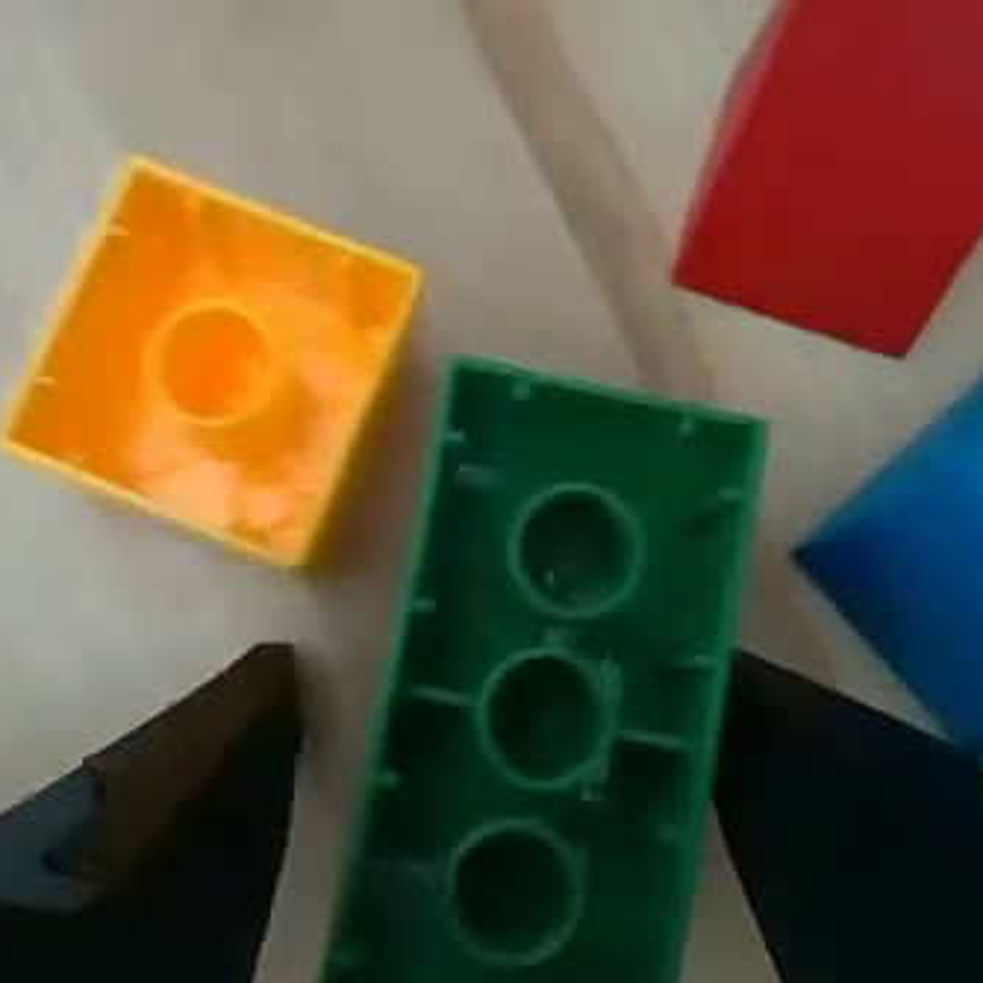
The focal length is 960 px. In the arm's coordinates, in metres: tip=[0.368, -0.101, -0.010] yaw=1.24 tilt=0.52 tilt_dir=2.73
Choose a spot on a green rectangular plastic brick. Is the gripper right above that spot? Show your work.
Green rectangular plastic brick: pixel (537, 707)
Where the gripper would land: (508, 705)
Gap right in the image ≈ -0.001 m
Gap up in the image ≈ 0.000 m
Image right, in the arm's axes = (cos(yaw), sin(yaw)) = (cos(1.24), sin(1.24)) = (0.325, 0.946)
Image up, in the arm's axes = (-sin(yaw), cos(yaw)) = (-0.946, 0.325)
Move = gap right × image right + gap up × image up = -0.001 × (0.325, 0.946) + 0.000 × (-0.946, 0.325) = (0.000, -0.001) m
Target = tip + move = (0.368, -0.101) + (0.000, -0.001) = (0.368, -0.102) m
Distance to move = √(0.000² + (-0.001)²) = 0.001 m
Lined up (within 0.02 m)? 0.001 < 0.02, so yes
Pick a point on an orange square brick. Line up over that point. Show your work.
Orange square brick: pixel (216, 360)
Where the gripper would land: (508, 705)
Gap right in the image ≈ -0.032 m
Gap up in the image ≈ 0.035 m
Image right, in the arm's axes = (cos(yaw), sin(yaw)) = (cos(1.24), sin(1.24)) = (0.325, 0.946)
Image up, in the arm's axes = (-sin(yaw), cos(yaw)) = (-0.946, 0.325)
Move = gap right × image right + gap up × image up = -0.032 × (0.325, 0.946) + 0.035 × (-0.946, 0.325) = (-0.044, -0.019) m
Target = tip + move = (0.368, -0.101) + (-0.044, -0.019) = (0.324, -0.120) m
Distance to move = √((-0.044)² + (-0.019)²) = 0.048 m
Lined up already (within 0.02 m)? 0.048 ≥ 0.02, so no
